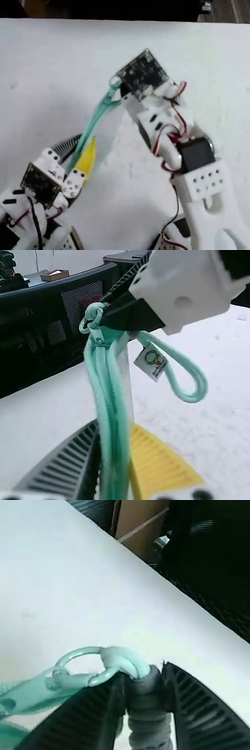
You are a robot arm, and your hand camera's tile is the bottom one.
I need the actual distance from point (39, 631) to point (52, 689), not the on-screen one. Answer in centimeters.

26.2

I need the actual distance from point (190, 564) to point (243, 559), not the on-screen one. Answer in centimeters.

12.4

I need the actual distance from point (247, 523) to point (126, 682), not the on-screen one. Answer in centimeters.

42.5

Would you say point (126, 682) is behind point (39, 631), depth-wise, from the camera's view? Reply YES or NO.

NO

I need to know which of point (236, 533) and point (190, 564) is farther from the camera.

point (190, 564)

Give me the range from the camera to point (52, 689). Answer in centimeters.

13.4

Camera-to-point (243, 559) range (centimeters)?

53.4

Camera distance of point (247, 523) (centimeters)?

46.8

